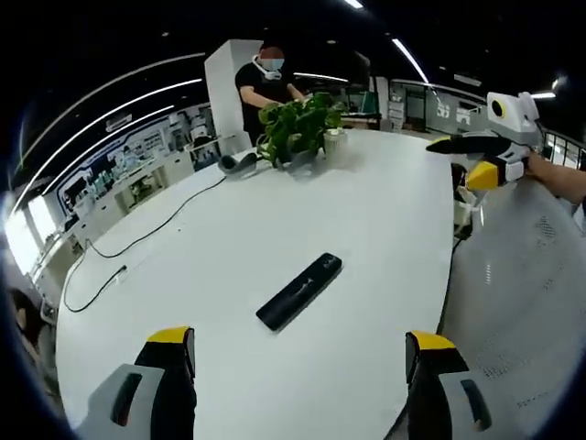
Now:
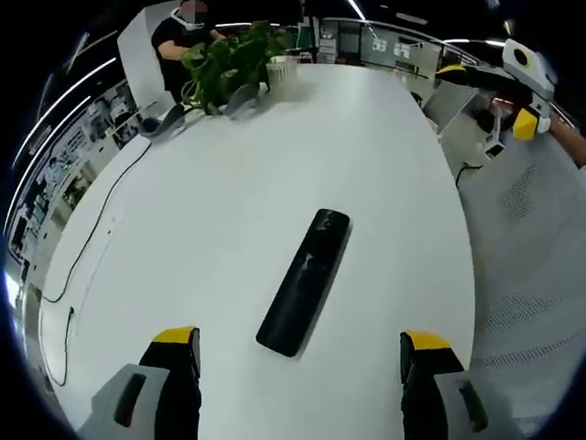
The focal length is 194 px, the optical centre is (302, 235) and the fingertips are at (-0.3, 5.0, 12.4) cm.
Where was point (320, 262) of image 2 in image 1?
[311, 283]
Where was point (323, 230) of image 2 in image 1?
[323, 266]
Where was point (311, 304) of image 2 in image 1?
[295, 307]
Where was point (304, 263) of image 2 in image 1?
[305, 283]
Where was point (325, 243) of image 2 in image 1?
[320, 274]
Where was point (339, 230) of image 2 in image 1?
[332, 268]
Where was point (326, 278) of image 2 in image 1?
[311, 294]
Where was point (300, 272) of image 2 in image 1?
[301, 288]
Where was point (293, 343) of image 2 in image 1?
[277, 323]
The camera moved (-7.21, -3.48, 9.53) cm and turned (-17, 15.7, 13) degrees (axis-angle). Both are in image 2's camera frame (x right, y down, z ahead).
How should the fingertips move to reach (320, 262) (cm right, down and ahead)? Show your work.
Match in image 1: (311, 283)
Lens distortion: small
With the camera's turn undone = (311, 283) rotated by (17, -15.7, -13) degrees = (262, 228)
Disparity in x = 262 - 320 = -58 px
Pixels from centre = 262 - 302 = -40 px
Depth = (focal length * move right - pixels from centre * move ahead) / disparity = (194 * (-7.21) - (-40) * 9.53) / (-58) = (-1398.74 - (-381.2)) / (-58) = -1017.54 / (-58) = 17.5 cm
Right of the camera = (x - centre x) * depth / focal length = (320 - 302) * 17.5 / 194 = 1.6 cm
Down from the camera = (y - centre y) * depth / focal length = (262 - 235) * 17.5 / 194 = 2.4 cm
From the fingertips = (right, down, depth) - fingertips = (1.6, 2.4, 17.5) - (-0.3, 5.0, 12.4) = (1.9, -2.6, 5.1) cm
Would the fingertips close on that exact spot? no
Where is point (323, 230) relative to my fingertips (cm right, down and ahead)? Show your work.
Match in image 1: (323, 266)
Lens distortion: small
With the camera's turn undone = (323, 266) rotated by (17, -15.7, -13) degrees = (269, 209)
Disparity in x = 269 - 323 = -54 px
Pixels from centre = 269 - 302 = -33 px
Depth = (focal length * move right - pixels from centre * move ahead) / disparity = (194 * (-7.21) - (-33) * 9.53) / (-54) = (-1398.74 - (-314.49)) / (-54) = -1084.25 / (-54) = 20.1 cm
Right of the camera = (x - centre x) * depth / focal length = (323 - 302) * 20.1 / 194 = 2.2 cm
Down from the camera = (y - centre y) * depth / focal length = (230 - 235) * 20.1 / 194 = -0.5 cm
From the fingertips = (right, down, depth) - fingertips = (2.2, -0.5, 20.1) - (-0.3, 5.0, 12.4) = (2.5, -5.5, 7.7) cm
Would the fingertips close on that exact spot? no
